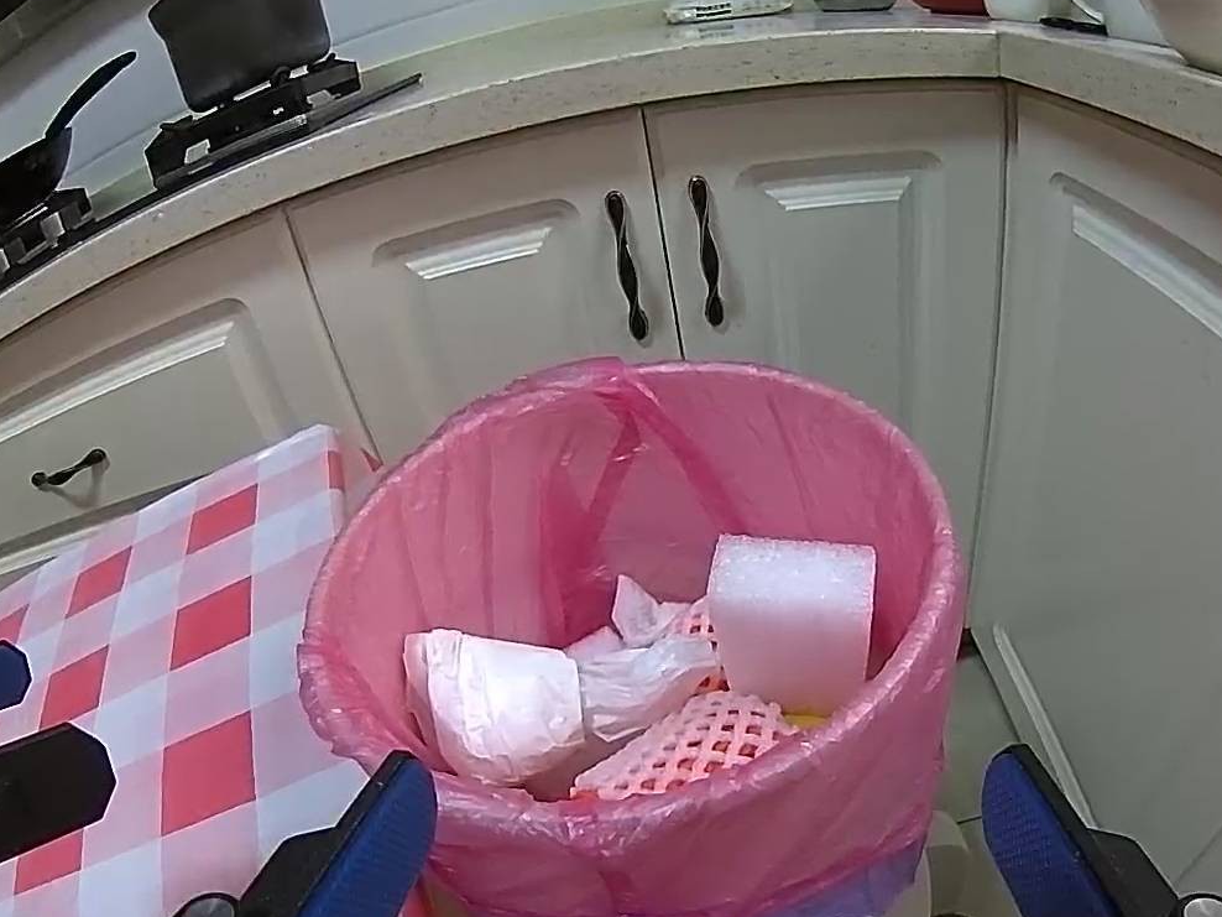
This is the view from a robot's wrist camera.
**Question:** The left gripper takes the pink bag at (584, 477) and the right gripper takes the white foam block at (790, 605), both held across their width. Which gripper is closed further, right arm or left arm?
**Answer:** right arm

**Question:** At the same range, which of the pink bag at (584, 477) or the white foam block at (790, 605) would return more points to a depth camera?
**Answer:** the pink bag

